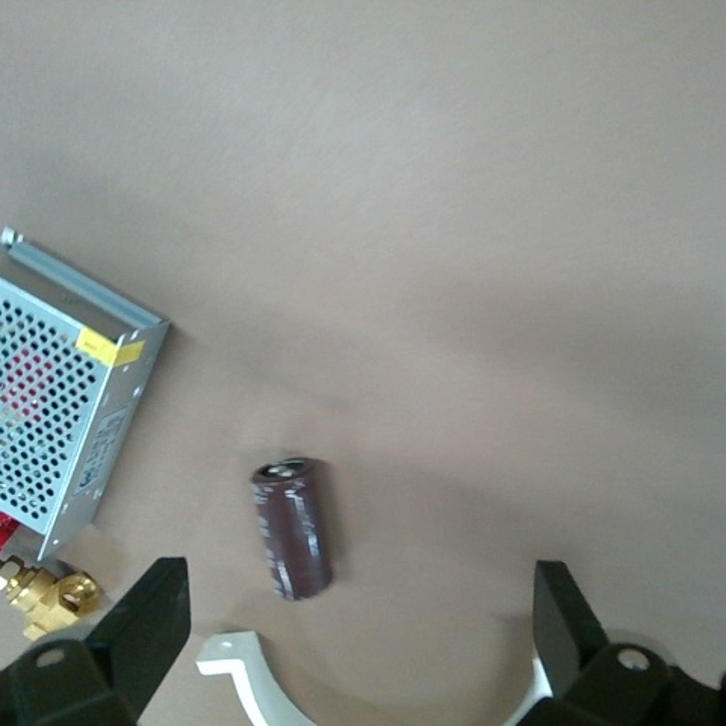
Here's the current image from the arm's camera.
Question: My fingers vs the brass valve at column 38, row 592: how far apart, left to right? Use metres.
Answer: left: 0.184

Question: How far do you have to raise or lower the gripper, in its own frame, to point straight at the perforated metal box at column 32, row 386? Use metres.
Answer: up: 0.046

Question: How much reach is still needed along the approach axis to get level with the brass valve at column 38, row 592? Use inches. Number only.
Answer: 5.6

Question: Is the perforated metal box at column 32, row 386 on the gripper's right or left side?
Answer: left

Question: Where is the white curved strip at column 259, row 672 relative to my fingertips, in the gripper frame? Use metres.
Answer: left: 0.064, down: 0.113 and forward: 0.138

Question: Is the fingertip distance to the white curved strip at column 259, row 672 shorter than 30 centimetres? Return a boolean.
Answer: true

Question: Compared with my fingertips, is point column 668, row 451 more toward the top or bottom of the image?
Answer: top

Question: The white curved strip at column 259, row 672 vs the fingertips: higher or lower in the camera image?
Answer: lower

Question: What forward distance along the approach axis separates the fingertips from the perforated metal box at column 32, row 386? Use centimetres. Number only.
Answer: 10.3

